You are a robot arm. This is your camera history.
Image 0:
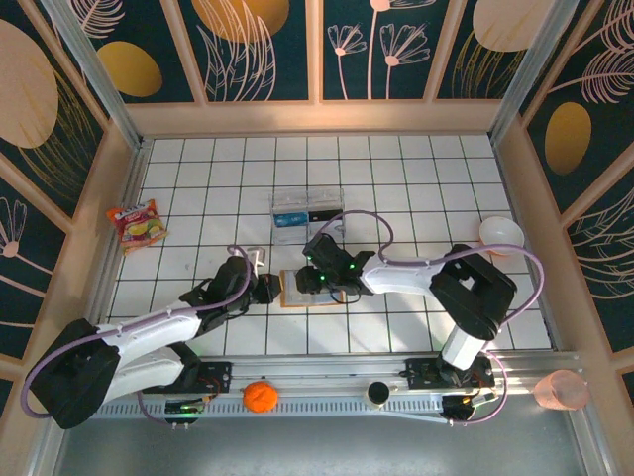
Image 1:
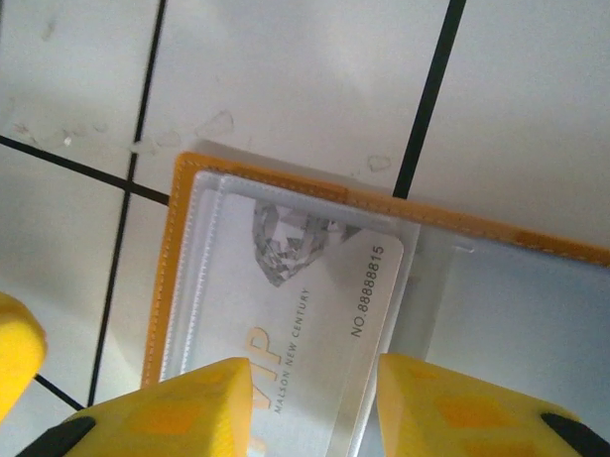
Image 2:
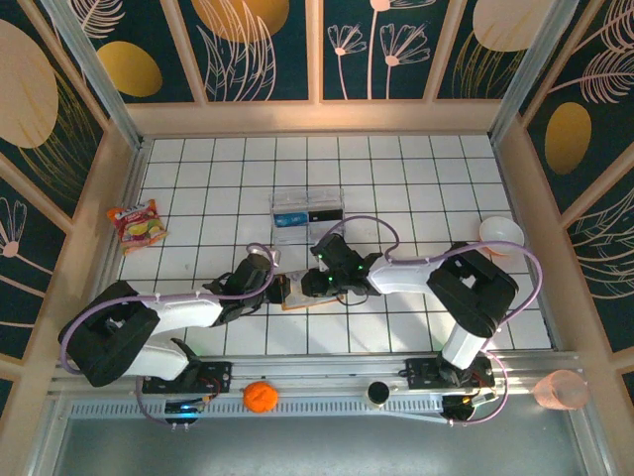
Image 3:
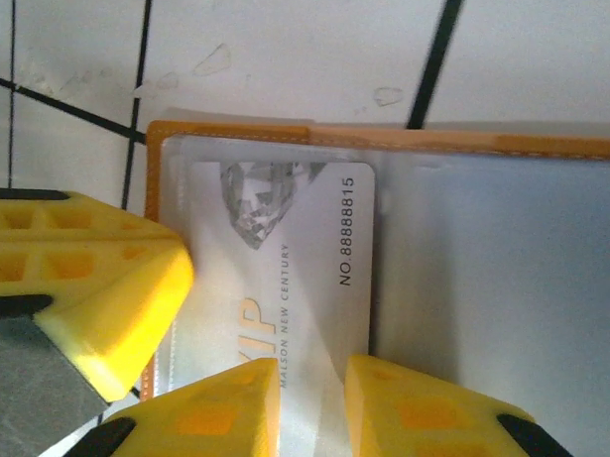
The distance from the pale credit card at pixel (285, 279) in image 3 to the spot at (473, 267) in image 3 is 4.4 cm.
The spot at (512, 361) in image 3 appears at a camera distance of 7.6 cm.
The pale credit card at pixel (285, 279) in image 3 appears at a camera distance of 9.9 cm.
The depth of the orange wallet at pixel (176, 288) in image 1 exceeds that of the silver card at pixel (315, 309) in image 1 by 3.0 cm.
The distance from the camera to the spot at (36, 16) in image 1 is 16.7 cm.
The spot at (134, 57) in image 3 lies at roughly 13.5 cm from the camera.
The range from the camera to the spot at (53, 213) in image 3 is 10.5 cm.
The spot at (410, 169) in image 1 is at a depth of 10.4 cm.
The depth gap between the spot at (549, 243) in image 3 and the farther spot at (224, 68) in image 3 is 4.2 cm.
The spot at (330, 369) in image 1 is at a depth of 10.5 cm.
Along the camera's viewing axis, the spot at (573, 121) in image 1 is 8.8 cm out.
